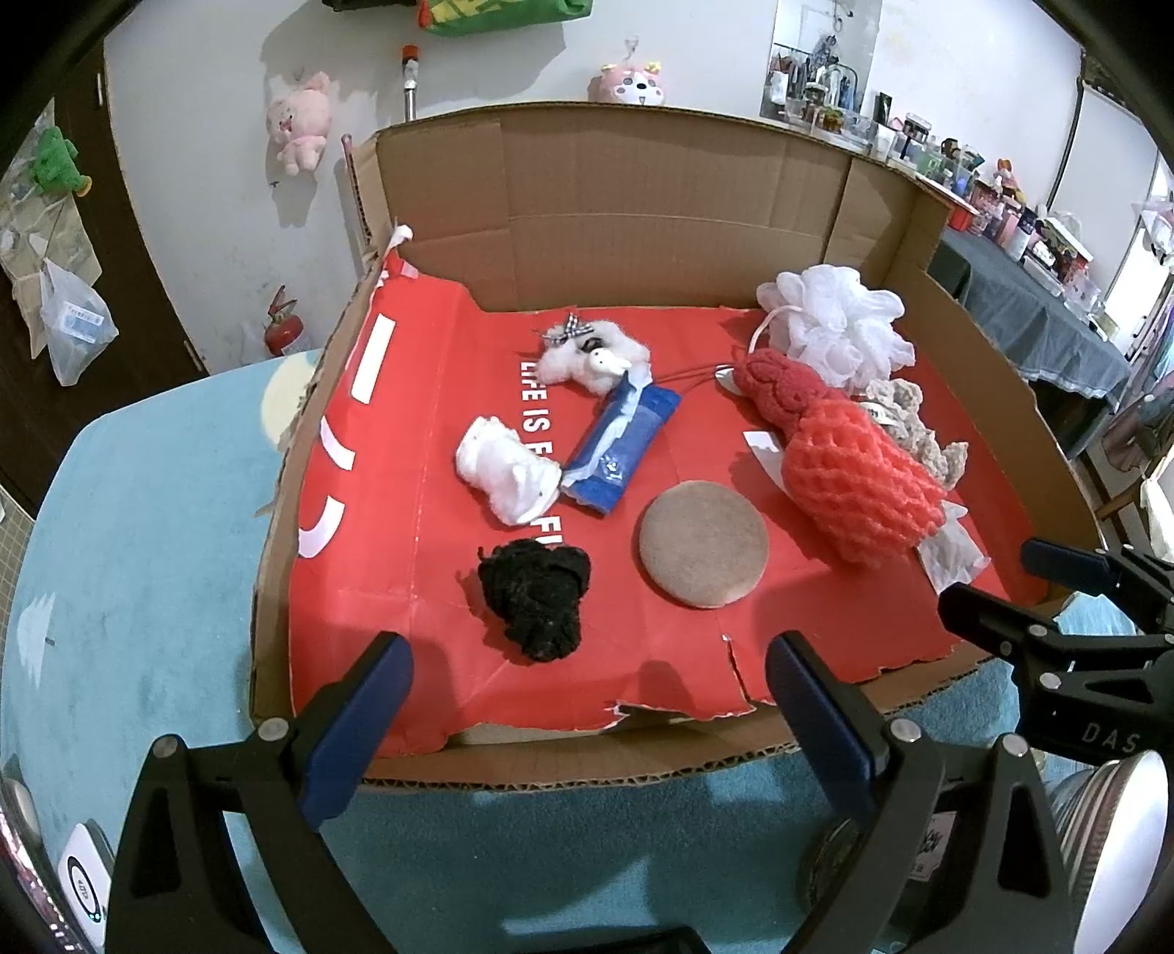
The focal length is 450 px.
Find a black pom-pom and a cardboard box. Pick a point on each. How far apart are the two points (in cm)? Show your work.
Black pom-pom: pixel (532, 584), depth: about 13.7 cm
Cardboard box: pixel (532, 207), depth: about 21.4 cm
Gap in the image plane: about 19.6 cm
Depth gap = 21.4 - 13.7 = 7.7 cm
Straight-line distance = sqrt(gap in the image plane^2 + depth gap^2) = sqrt(19.6^2 + 7.7^2) = 21.1 cm
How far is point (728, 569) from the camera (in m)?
0.169
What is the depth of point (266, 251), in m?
0.863
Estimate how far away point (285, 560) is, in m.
0.112
